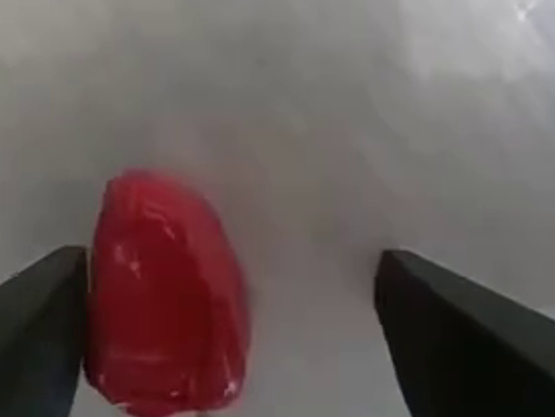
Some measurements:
Operator: At which pixel can you see a red pepper, and how far away, in m?
Robot: x=165, y=297, 0.092m
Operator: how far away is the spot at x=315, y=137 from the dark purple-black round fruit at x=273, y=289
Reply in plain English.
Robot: I can't tell, because I don't see any dark purple-black round fruit.
